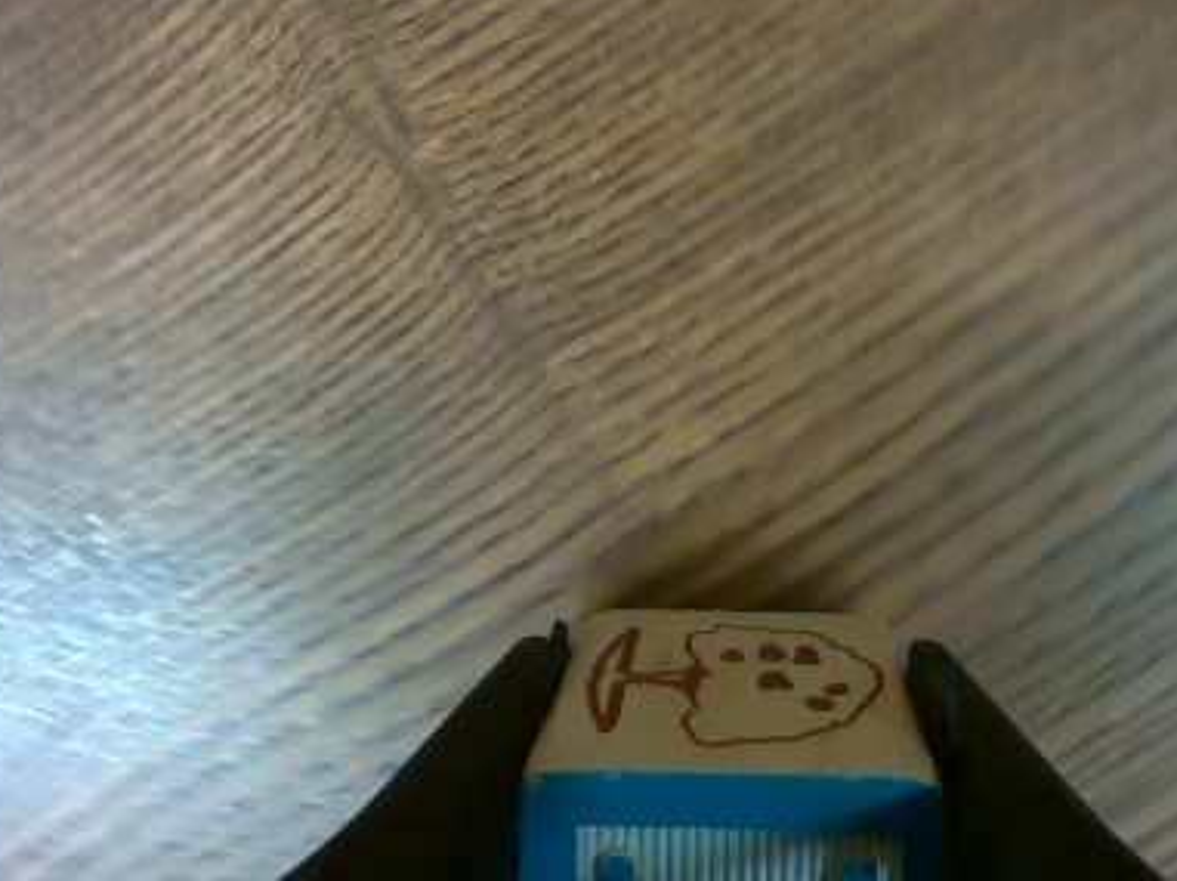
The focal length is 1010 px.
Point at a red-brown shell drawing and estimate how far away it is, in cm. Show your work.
Position in the image: (783, 684)
Endpoints: (588, 686), (881, 686)
Size in the image = 881 − 588 = 293 px
True size ≈ 2.4 cm
Depth = focal length × true size ÷ size in the image = 1010 × 2.4 ÷ 293 = 8.3 cm
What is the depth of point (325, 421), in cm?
10.2
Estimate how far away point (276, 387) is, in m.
0.10
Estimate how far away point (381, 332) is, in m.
0.10
